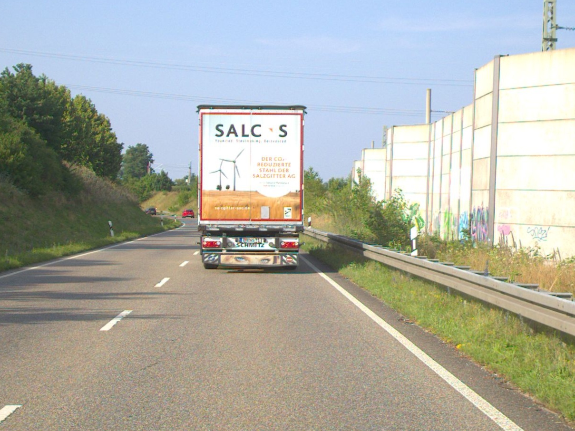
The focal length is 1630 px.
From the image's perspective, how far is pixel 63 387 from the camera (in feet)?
47.0

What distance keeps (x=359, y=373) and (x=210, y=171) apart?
876 inches

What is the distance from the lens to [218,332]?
21.0 m

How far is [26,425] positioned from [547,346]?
7840 mm

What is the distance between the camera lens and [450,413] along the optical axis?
12712mm

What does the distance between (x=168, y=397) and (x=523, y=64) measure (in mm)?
36624

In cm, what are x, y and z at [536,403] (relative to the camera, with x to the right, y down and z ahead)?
(203, 153, 1334)

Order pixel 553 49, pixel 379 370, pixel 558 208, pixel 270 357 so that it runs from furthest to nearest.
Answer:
pixel 553 49 → pixel 558 208 → pixel 270 357 → pixel 379 370

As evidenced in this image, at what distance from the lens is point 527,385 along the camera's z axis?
46.3 ft

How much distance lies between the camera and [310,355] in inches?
705

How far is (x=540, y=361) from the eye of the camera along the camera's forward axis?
626 inches

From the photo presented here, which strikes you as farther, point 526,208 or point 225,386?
point 526,208

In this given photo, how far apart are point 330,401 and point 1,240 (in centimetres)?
4470

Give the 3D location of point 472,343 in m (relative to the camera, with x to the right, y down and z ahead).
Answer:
(2.07, 1.42, 18.20)

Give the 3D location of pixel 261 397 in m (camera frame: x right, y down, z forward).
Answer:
(-0.22, 1.53, 13.80)

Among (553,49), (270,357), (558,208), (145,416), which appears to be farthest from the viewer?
(553,49)

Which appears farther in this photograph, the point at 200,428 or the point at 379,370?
the point at 379,370

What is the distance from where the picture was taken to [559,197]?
46933 mm

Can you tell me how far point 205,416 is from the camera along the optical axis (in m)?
12.4

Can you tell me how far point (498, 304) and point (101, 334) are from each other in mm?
4964

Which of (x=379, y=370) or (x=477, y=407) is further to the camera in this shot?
(x=379, y=370)

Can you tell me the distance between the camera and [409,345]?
19374 millimetres

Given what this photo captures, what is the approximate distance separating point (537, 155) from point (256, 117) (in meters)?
12.7
